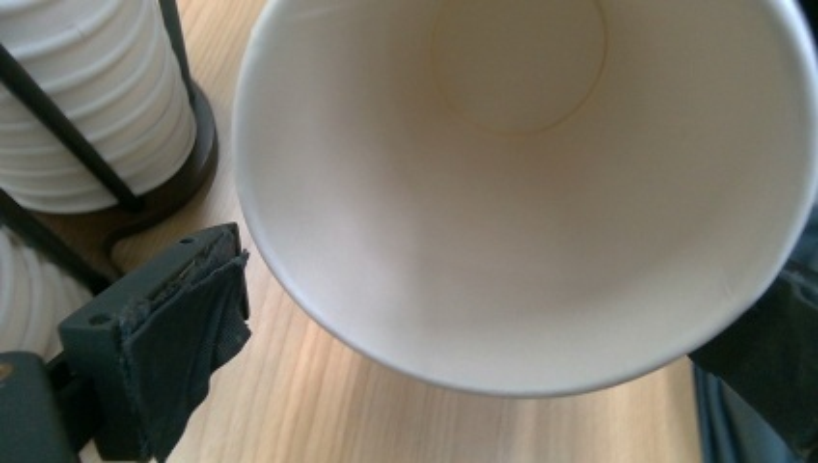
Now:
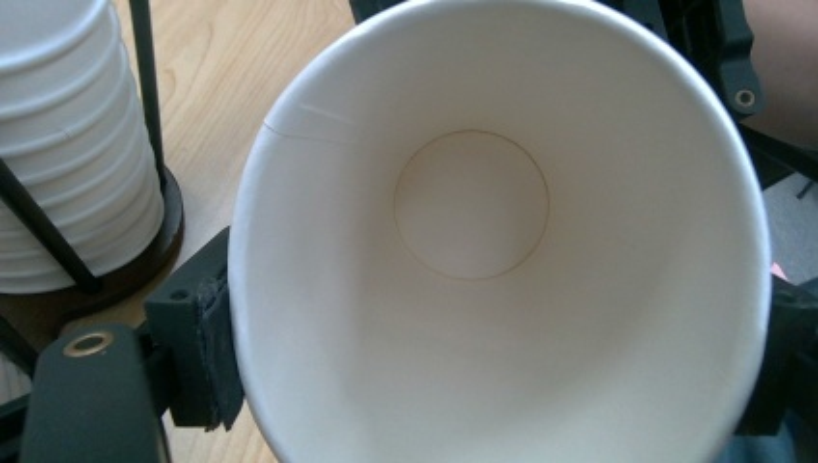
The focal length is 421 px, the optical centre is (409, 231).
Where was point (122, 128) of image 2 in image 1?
[140, 29]
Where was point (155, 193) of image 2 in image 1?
[184, 107]
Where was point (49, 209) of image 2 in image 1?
[78, 121]
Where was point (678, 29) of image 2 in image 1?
out of view
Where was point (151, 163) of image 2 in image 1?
[176, 74]
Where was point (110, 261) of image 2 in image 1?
[149, 179]
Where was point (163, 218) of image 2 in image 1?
[195, 135]
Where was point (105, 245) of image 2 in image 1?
[141, 162]
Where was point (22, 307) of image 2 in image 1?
[72, 226]
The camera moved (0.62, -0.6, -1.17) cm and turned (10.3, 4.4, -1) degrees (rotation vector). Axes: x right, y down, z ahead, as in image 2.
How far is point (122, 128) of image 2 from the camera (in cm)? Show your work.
Match in image 1: (140, 29)
Lens distortion: small
Without the rotation = (140, 29) rotated by (-10.3, -4.4, 1) degrees = (116, 103)
Disparity in y = 103 - 128 = -25 px
Pixels from centre = 103 - 231 = -128 px
Depth = (focal length * move down - pixels from centre * move ahead) / disparity = (421 * (-0.6) - (-128) * (-1.17)) / (-25) = (-252.6 - 149.76) / (-25) = -402.36 / (-25) = 16.1 cm
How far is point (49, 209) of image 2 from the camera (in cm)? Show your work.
Match in image 1: (78, 121)
Lens distortion: small
Without the rotation = (78, 121) rotated by (-10.3, -4.4, 1) degrees = (36, 188)
Disparity in y = 188 - 209 = -21 px
Pixels from centre = 188 - 231 = -43 px
Depth = (focal length * move down - pixels from centre * move ahead) / disparity = (421 * (-0.6) - (-43) * (-1.17)) / (-21) = (-252.6 - 50.31) / (-21) = -302.91 / (-21) = 14.4 cm
